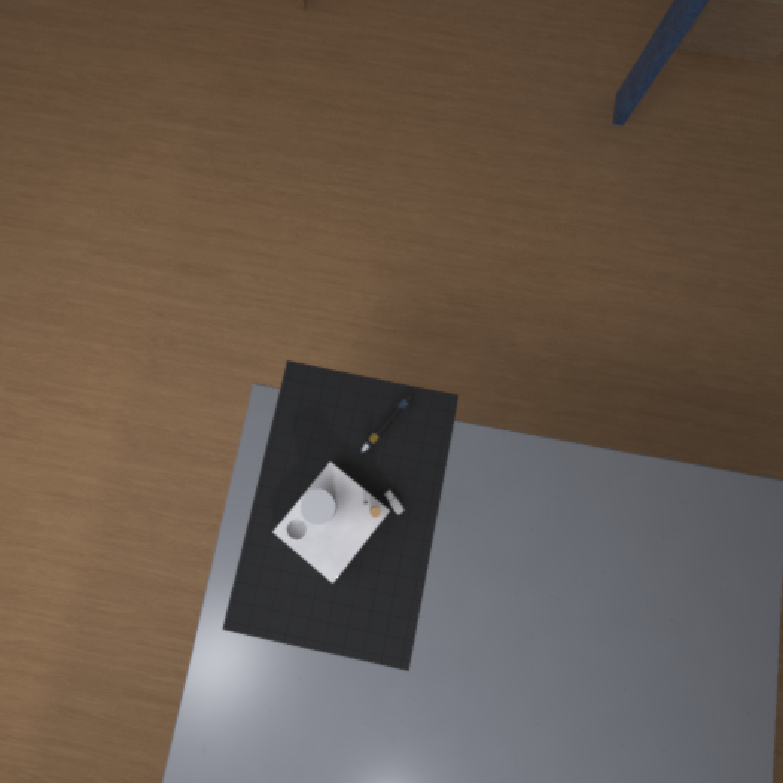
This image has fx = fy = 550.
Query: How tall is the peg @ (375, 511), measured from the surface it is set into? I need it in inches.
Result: 2.1
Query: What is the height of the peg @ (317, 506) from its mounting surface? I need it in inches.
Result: 1.9
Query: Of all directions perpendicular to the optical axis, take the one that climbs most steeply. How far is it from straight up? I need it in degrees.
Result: 79
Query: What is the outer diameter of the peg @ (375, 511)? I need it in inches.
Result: 0.6
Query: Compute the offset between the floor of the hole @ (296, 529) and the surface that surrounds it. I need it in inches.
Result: 0.7
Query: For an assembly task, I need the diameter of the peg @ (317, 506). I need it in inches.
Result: 2.0
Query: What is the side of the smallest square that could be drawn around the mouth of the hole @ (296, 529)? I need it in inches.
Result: 1.2
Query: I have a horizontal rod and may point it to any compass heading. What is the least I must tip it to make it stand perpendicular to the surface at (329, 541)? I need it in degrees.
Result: 90
